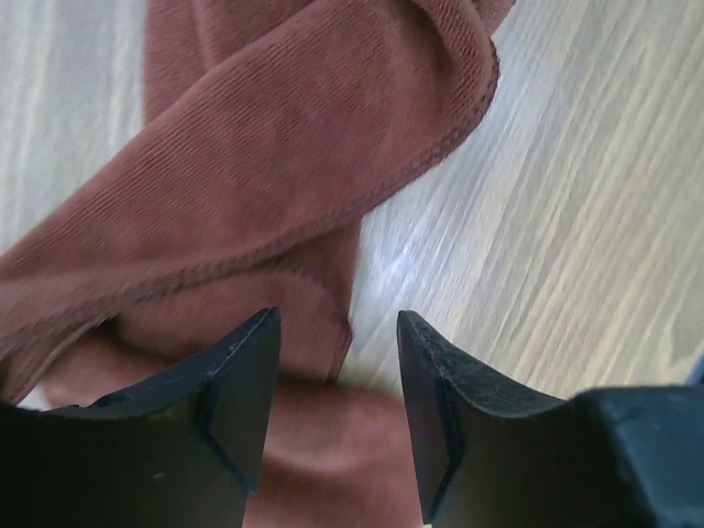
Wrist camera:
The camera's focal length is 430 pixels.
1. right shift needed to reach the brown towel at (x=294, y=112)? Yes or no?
no
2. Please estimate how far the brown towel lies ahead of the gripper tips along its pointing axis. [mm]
50
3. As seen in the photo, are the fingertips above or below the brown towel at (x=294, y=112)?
below
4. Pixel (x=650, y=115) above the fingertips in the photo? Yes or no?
yes
